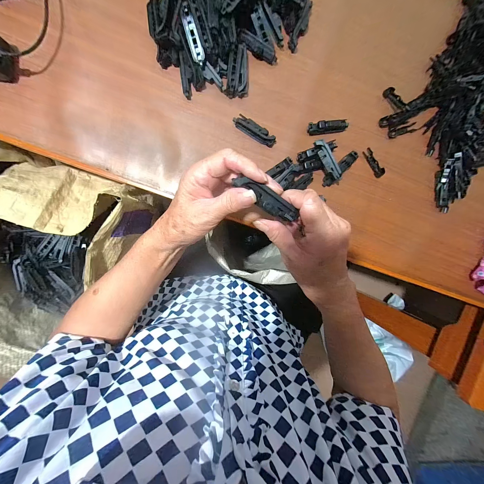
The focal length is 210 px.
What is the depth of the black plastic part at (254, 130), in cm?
35.4
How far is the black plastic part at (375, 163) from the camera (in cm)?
38.2
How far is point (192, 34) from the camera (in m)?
0.308
